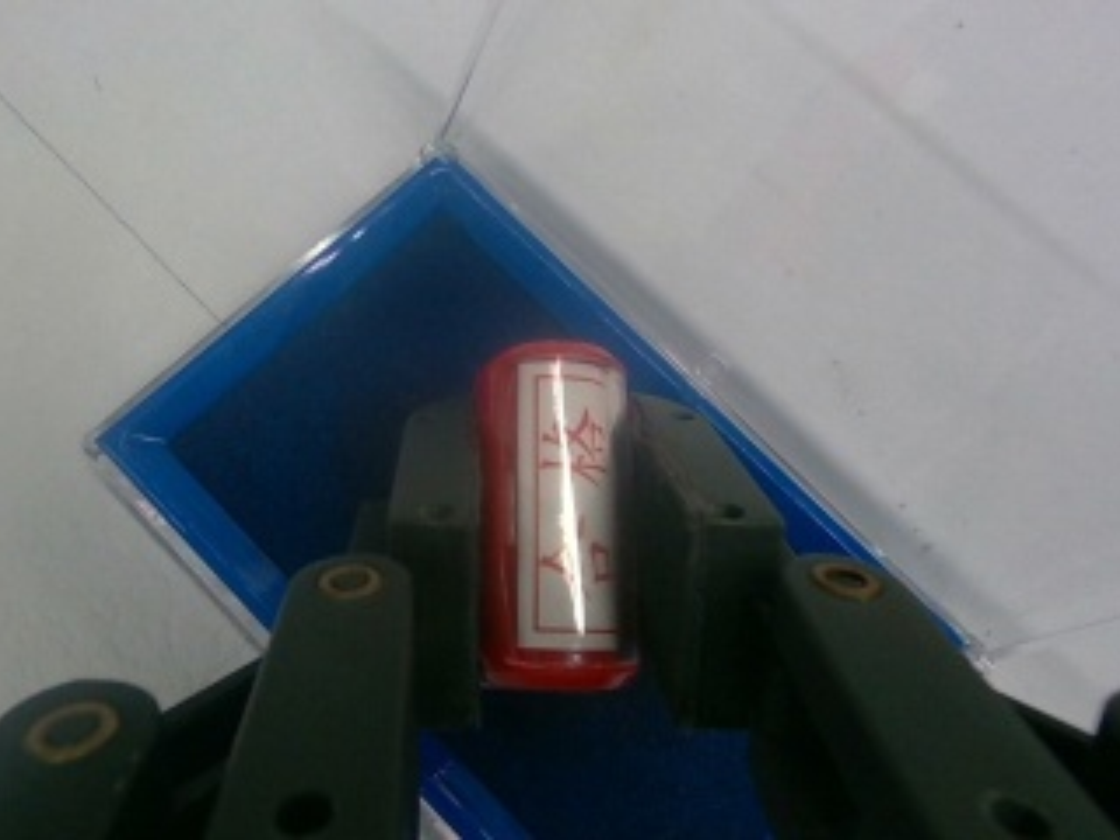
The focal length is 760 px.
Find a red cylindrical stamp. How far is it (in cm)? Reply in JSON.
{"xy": [551, 386], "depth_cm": 9.3}
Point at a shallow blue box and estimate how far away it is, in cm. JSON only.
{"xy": [250, 449], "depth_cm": 13.1}
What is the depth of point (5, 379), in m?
0.14
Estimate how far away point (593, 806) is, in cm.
12.2
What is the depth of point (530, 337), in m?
0.14
